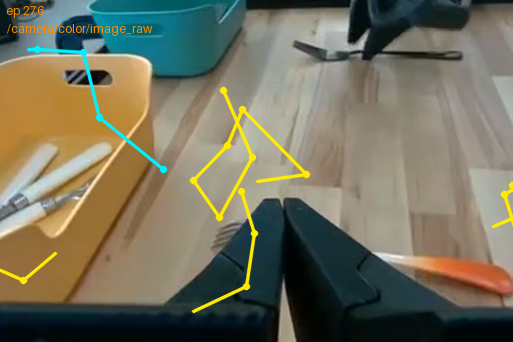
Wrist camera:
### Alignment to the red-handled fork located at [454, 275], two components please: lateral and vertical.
10.5 cm right; 9.5 cm down

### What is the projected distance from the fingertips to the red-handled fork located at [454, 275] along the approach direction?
10.3 cm

